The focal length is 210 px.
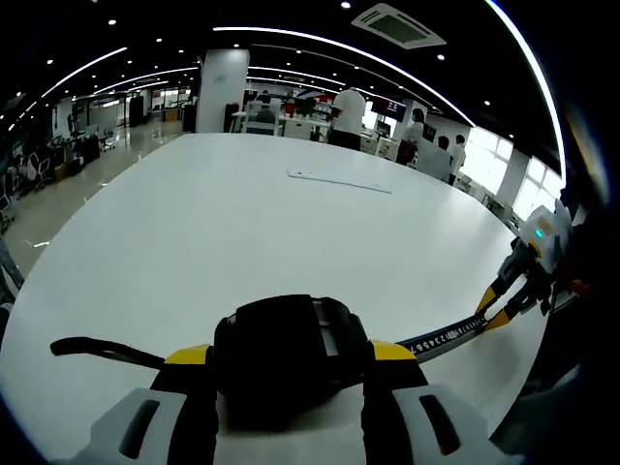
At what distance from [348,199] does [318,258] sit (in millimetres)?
195

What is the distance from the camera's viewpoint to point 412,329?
175mm

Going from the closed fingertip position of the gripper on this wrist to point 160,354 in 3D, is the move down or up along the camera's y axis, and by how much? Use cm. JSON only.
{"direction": "down", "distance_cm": 2.8}

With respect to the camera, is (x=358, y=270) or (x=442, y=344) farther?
(x=358, y=270)

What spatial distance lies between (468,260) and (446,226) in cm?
12.1

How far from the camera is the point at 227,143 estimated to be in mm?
618

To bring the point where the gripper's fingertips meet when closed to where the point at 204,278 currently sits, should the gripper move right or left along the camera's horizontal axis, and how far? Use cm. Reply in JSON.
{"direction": "left", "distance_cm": 9.7}

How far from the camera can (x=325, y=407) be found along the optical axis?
0.372 ft

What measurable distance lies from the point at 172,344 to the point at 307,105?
3887 millimetres

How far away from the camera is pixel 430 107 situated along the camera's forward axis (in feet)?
14.72

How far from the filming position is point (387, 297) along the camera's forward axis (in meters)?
0.20

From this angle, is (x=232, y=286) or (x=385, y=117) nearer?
(x=232, y=286)

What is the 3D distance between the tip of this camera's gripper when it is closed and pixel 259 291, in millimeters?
85

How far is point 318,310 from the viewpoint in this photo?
3.43 inches

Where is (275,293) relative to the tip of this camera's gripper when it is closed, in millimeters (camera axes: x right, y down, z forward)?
(-26, -13, 74)

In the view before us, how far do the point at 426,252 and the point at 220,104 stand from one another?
554.2 cm

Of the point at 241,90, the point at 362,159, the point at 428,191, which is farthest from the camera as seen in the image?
the point at 241,90

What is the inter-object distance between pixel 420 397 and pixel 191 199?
0.36 m

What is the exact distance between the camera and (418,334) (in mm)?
171

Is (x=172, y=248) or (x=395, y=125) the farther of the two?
(x=395, y=125)

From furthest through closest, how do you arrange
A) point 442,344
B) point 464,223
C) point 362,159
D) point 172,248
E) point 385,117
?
point 385,117 > point 362,159 > point 464,223 > point 172,248 > point 442,344

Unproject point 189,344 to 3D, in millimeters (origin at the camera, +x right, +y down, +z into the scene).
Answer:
(-88, 79, 133)

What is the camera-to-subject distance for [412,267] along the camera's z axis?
0.829ft

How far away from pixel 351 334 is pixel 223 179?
373 millimetres

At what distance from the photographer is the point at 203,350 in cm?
8.7

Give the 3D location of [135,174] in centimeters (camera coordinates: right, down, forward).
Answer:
(-39.8, -17.0, 35.8)

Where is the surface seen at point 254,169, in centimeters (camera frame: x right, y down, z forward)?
(-10.2, -17.2, 43.4)
